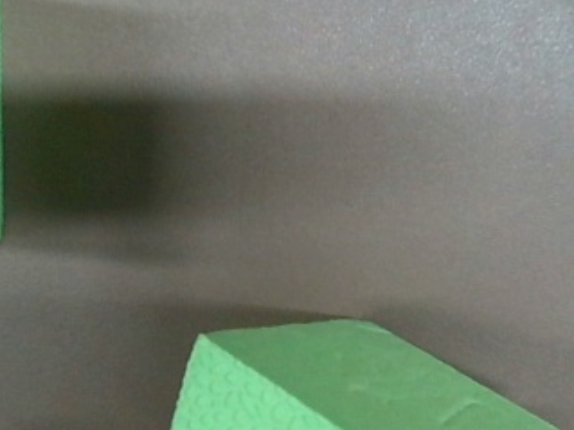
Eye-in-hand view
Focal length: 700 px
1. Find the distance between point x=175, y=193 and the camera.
Roughly 17.7 cm
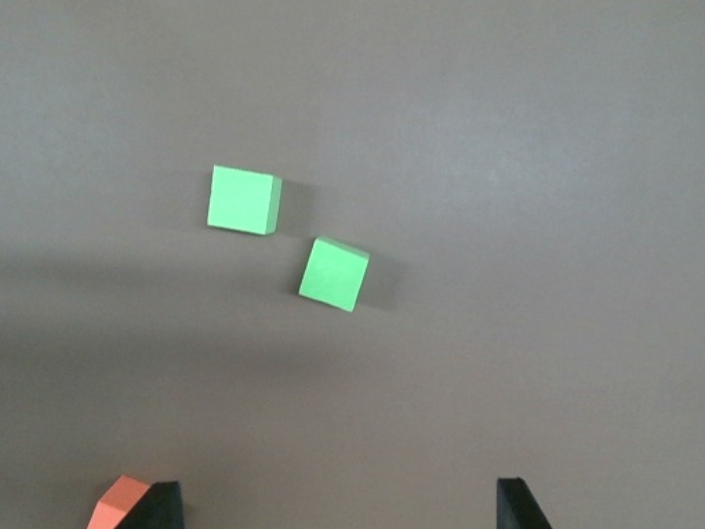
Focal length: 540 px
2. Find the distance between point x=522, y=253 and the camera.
Roughly 59.7 cm
